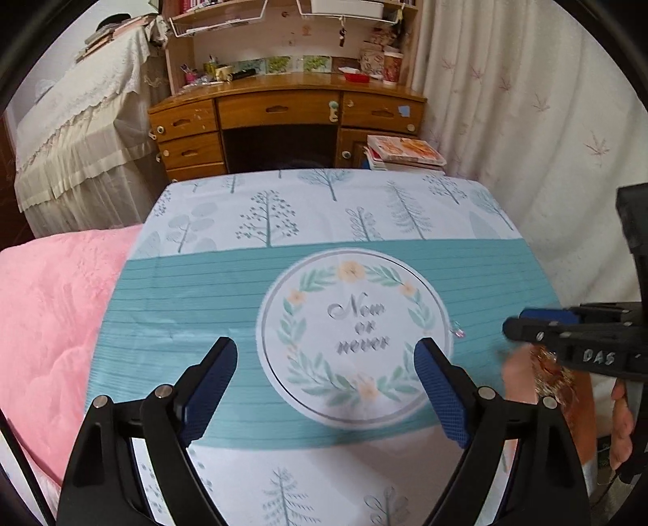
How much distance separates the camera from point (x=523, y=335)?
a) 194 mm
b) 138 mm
b
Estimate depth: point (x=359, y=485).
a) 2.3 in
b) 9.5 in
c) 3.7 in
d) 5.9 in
d
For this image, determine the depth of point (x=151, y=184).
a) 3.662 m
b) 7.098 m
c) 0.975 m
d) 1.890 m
c
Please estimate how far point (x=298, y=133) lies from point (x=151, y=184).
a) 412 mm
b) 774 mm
b
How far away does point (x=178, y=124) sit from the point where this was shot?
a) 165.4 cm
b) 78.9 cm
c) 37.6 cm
b
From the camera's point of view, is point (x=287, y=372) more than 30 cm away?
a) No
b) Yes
a
